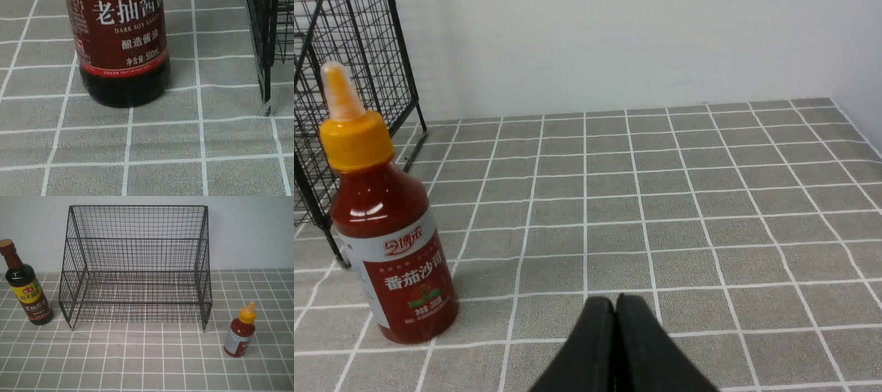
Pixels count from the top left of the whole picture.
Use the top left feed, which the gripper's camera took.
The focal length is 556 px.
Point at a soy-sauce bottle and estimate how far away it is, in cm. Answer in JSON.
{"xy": [120, 30], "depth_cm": 34.4}
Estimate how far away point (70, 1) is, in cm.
34.1
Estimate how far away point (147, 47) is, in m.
0.361
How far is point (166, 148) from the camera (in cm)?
35.5
